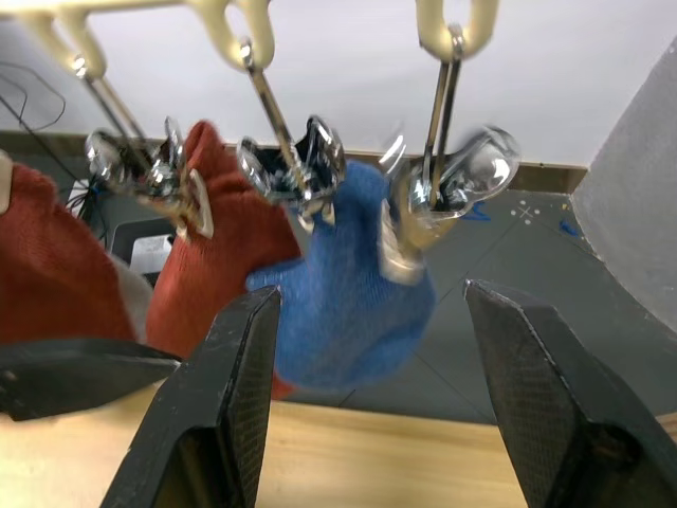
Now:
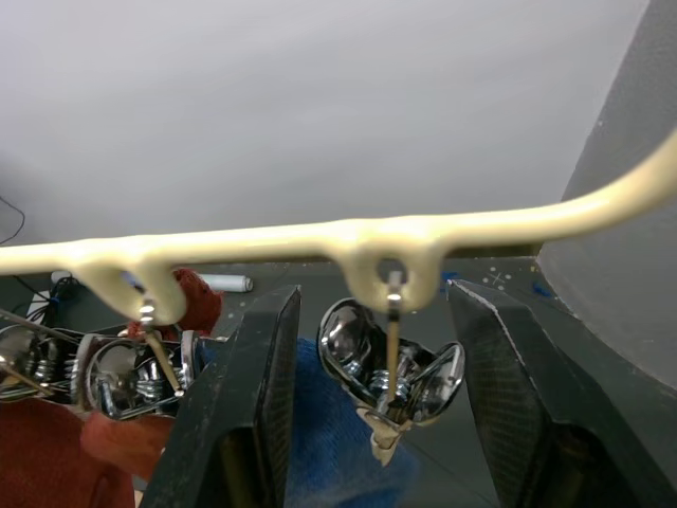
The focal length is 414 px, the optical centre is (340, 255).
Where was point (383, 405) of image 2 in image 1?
moved
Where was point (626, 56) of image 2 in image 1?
out of view
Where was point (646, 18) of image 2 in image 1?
out of view
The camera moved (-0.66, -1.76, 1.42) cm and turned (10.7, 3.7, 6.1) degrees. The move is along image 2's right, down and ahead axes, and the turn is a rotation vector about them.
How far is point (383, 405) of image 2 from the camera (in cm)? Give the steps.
Same point in image 1: it moved, so can't triangulate
Estimated depth ≈ 9.6 cm
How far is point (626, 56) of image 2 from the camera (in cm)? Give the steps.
Same point in image 1: out of view, so can't triangulate
Estimated depth ≈ 72.5 cm
